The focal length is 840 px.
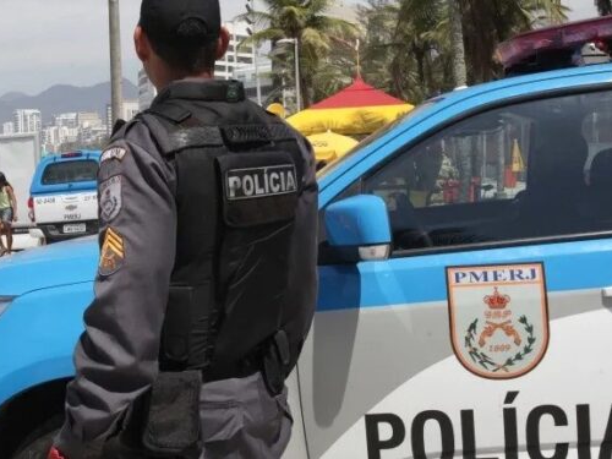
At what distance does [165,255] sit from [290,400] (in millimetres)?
1105

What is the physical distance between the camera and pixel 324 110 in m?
16.1

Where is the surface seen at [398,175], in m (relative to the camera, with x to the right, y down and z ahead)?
(0.31, -0.18, 2.79)

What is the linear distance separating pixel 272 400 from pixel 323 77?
4968 cm

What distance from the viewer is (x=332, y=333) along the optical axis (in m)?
2.60

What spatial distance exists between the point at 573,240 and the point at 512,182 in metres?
0.35

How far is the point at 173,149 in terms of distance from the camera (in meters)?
1.67

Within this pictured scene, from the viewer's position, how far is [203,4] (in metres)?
1.75

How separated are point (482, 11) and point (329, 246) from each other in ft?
61.6

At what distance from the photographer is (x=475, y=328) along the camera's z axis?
258 centimetres

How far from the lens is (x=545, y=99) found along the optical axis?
110 inches

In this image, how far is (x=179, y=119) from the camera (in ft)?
5.62

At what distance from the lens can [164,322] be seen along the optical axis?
66.7 inches

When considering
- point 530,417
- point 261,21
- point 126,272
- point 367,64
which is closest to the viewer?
point 126,272

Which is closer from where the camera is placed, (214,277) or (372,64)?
(214,277)

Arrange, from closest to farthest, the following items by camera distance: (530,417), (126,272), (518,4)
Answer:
(126,272), (530,417), (518,4)

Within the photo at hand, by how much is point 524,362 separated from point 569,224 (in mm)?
470

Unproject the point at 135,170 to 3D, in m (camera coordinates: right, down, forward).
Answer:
(-0.33, -0.11, 1.64)

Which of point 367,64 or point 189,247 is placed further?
point 367,64

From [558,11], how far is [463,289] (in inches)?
832

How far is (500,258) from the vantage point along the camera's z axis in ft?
8.56

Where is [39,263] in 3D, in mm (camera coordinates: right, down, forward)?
(-906, 117, 2857)

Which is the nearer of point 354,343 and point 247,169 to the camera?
point 247,169
